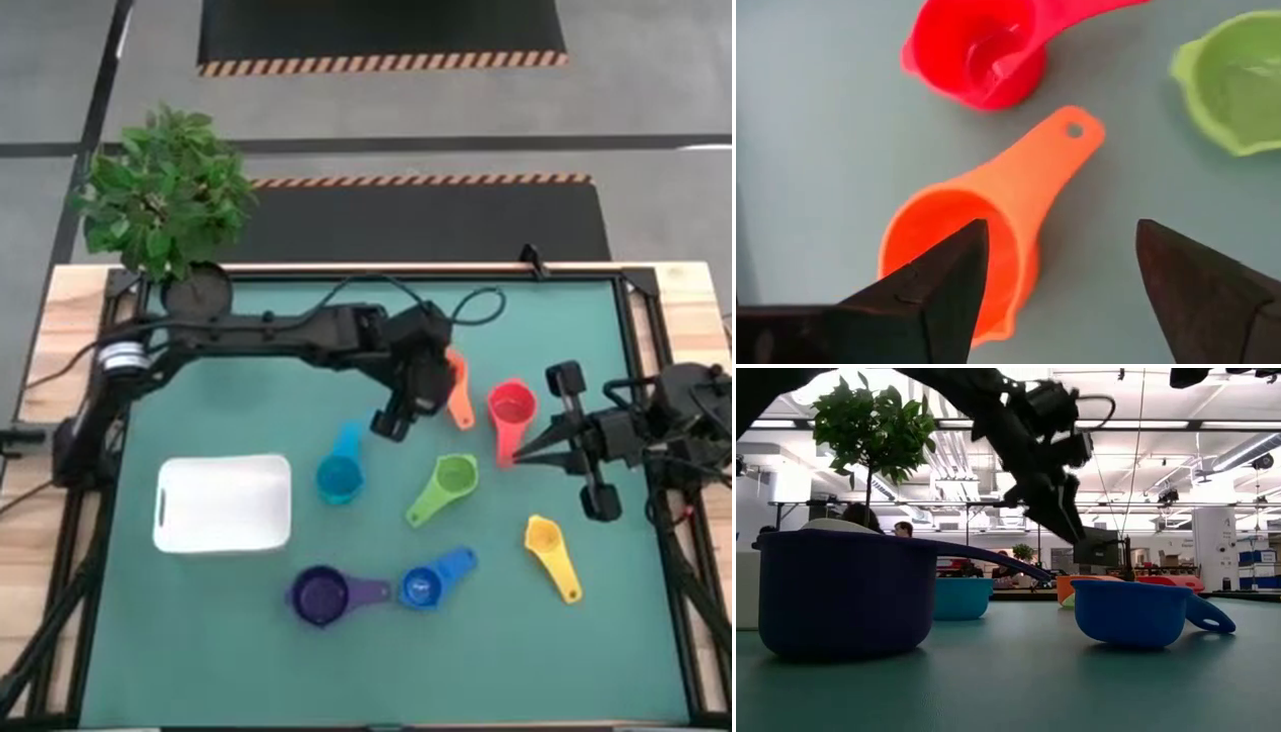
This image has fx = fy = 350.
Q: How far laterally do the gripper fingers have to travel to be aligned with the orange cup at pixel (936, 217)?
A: 2.2 inches to the left
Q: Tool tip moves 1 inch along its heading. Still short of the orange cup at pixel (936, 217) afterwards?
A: Yes
